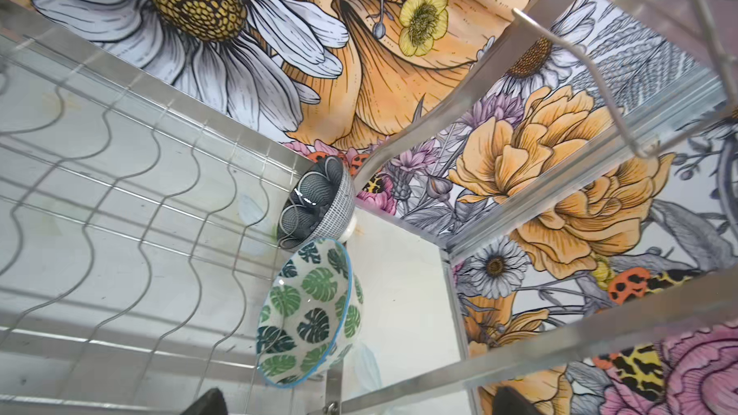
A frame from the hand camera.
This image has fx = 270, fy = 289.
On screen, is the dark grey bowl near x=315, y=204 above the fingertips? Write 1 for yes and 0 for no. 1
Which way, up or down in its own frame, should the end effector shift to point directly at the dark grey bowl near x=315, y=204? down
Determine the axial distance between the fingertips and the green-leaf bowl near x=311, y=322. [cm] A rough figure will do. ~16 centimeters
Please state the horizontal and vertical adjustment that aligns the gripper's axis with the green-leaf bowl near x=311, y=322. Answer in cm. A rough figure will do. left by 5 centimeters; down by 10 centimeters
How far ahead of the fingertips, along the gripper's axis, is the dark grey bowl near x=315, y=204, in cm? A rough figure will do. ~28 centimeters
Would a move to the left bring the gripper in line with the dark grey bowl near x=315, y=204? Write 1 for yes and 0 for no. 1
